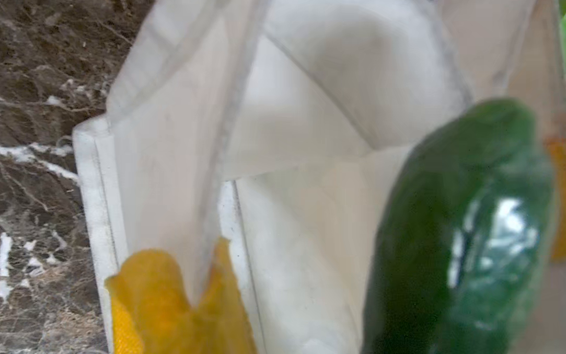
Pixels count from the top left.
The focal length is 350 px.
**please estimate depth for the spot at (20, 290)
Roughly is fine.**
About 21cm

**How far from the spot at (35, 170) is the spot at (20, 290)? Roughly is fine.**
About 8cm

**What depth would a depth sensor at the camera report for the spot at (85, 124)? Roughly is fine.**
About 24cm

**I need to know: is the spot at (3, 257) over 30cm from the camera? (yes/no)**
No

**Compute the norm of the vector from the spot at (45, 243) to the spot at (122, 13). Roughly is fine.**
About 17cm

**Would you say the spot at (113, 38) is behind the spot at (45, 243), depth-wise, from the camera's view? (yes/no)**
Yes

